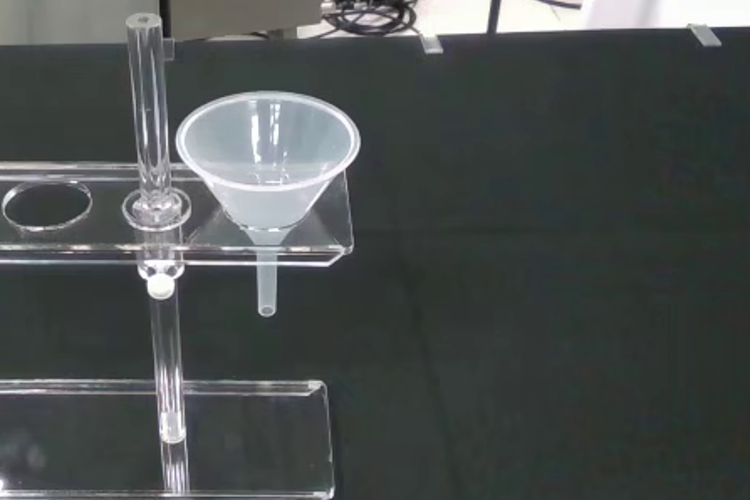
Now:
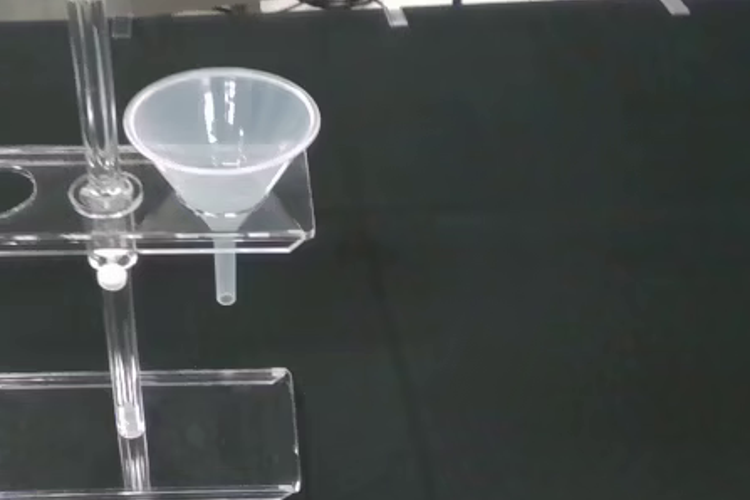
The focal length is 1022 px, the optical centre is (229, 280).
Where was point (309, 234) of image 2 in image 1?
[348, 249]
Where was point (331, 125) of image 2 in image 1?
[370, 147]
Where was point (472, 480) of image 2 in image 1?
[500, 491]
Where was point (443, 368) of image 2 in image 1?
[474, 383]
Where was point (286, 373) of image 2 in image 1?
[321, 385]
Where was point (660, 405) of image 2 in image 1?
[685, 423]
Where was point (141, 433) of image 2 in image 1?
[182, 439]
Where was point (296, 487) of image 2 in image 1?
[329, 494]
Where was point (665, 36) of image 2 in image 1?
[696, 66]
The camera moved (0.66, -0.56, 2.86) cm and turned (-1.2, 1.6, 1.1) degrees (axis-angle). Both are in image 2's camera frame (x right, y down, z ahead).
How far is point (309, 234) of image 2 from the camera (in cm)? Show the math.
In image 1: (348, 249)
Lens distortion: small
Corrected for the turn = (348, 249) rotated by (1.2, -1.6, -1.1) degrees = (318, 226)
Shift in x = 318 - 309 = 9 px, too small to triangulate
Depth by eye ~ 46.9 cm
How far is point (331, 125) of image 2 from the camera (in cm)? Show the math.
In image 1: (370, 147)
Lens distortion: small
Corrected for the turn = (370, 147) rotated by (1.2, -1.6, -1.1) degrees = (339, 123)
Shift in x = 339 - 331 = 8 px, too small to triangulate
Depth by eye ~ 87.5 cm
